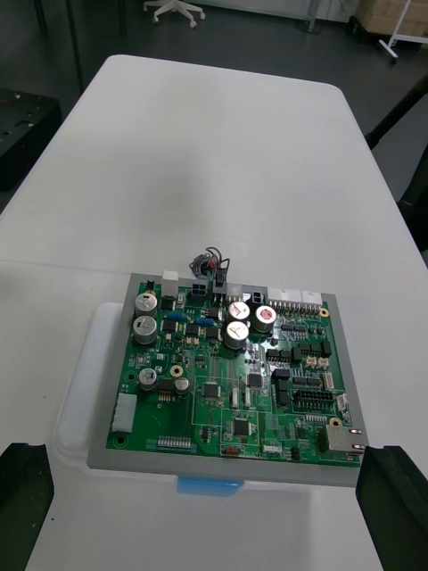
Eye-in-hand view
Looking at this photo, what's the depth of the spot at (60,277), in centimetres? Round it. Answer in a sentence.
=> The estimated depth of the spot at (60,277) from the camera is 48 centimetres.
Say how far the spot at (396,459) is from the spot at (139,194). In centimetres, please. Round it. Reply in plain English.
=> Straight-line distance, the spot at (396,459) to the spot at (139,194): 60 centimetres.
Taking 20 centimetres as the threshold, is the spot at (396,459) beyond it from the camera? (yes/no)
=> no
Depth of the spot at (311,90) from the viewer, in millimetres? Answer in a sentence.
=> In camera coordinates, the spot at (311,90) has a depth of 1052 millimetres.
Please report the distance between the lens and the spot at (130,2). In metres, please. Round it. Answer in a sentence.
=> The spot at (130,2) sits 4.08 metres from the camera.
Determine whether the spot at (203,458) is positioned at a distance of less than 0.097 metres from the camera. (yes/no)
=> no
